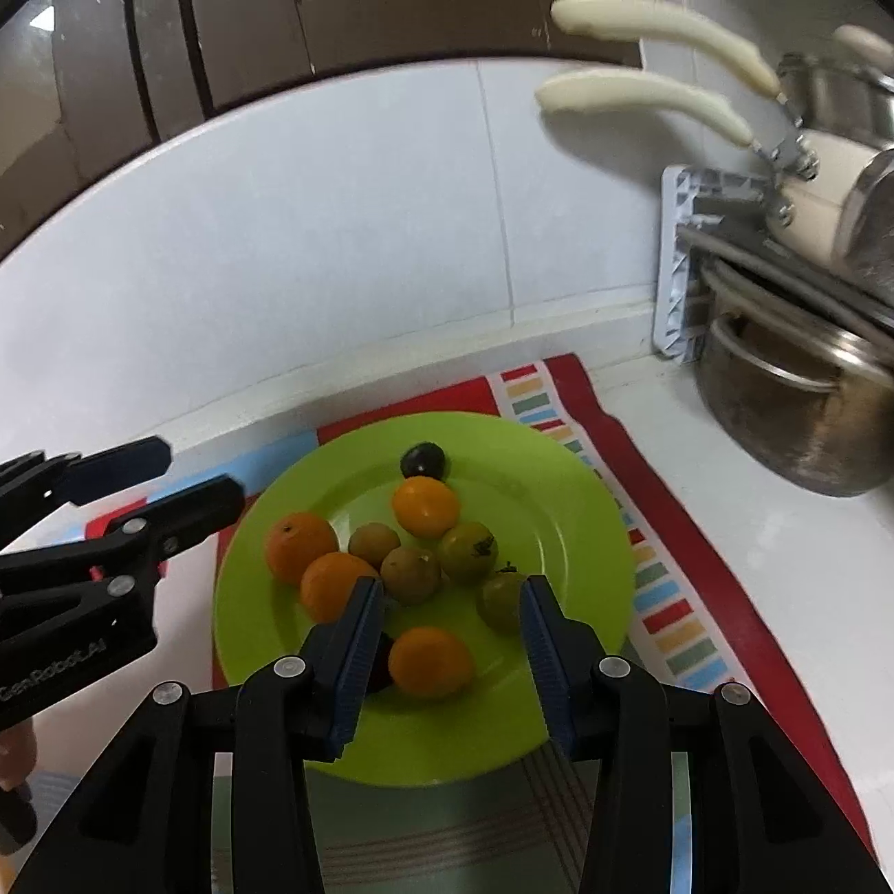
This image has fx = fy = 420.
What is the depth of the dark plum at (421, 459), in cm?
24.3
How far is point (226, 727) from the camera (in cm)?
6.0
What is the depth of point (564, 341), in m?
0.302
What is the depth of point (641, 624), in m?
0.178
